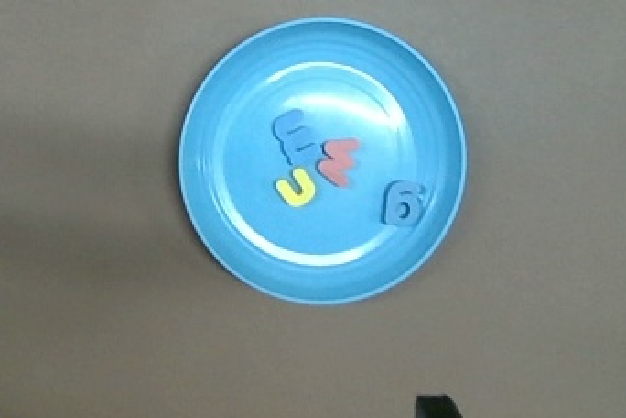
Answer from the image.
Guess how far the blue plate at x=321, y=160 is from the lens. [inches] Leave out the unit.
19.6
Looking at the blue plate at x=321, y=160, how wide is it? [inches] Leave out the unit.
7.7
